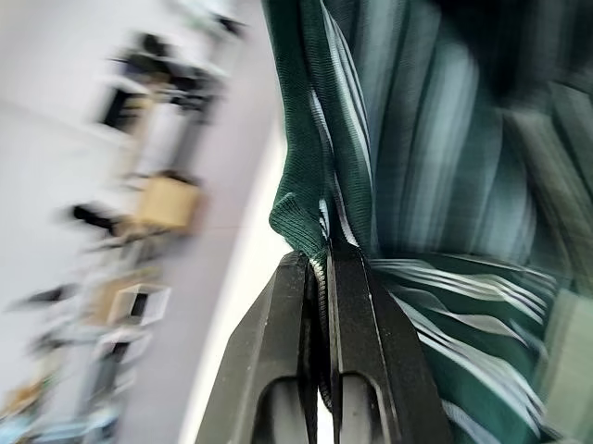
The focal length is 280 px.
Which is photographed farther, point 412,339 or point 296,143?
point 296,143

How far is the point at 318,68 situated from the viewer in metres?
0.093

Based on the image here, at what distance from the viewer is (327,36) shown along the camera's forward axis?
0.298ft

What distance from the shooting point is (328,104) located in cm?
9.5

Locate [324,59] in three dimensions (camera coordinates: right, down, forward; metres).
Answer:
(0.006, -0.058, 0.092)

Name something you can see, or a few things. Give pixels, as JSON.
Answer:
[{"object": "T-shirt", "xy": [418, 138]}]

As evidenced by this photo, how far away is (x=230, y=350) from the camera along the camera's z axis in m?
0.059

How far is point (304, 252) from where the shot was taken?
3.09 inches

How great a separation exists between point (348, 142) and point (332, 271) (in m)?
0.049

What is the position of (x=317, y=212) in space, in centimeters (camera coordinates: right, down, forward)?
(0.3, -0.7, 8.2)

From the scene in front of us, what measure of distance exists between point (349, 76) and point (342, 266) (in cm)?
6.9

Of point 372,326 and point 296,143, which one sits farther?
point 296,143

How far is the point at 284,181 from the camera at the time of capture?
3.31 inches

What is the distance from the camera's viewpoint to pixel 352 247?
0.077 metres

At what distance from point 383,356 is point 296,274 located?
28 millimetres

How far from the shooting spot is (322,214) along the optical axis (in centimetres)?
8.3

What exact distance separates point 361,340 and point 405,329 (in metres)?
0.011
